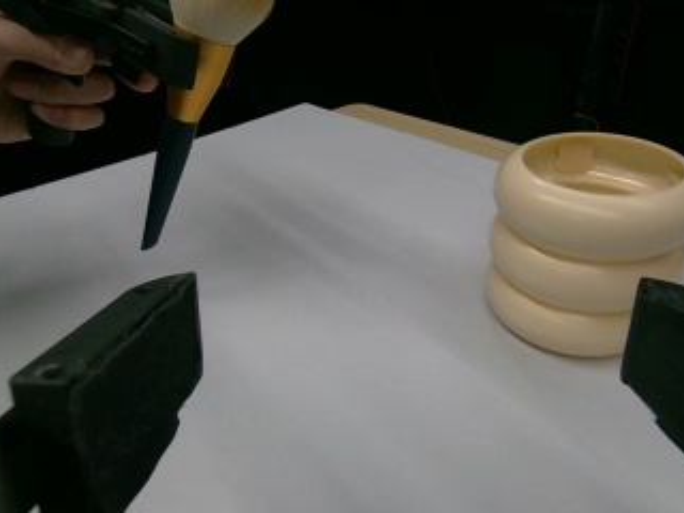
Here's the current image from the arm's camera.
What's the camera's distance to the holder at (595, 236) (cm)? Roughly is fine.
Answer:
21 cm
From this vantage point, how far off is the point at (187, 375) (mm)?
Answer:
84 mm
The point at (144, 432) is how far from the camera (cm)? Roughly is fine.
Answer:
7 cm
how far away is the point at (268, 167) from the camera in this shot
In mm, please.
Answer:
515 mm
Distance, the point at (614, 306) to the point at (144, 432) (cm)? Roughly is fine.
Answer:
22 cm
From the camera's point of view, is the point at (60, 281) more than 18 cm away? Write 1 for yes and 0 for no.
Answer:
1
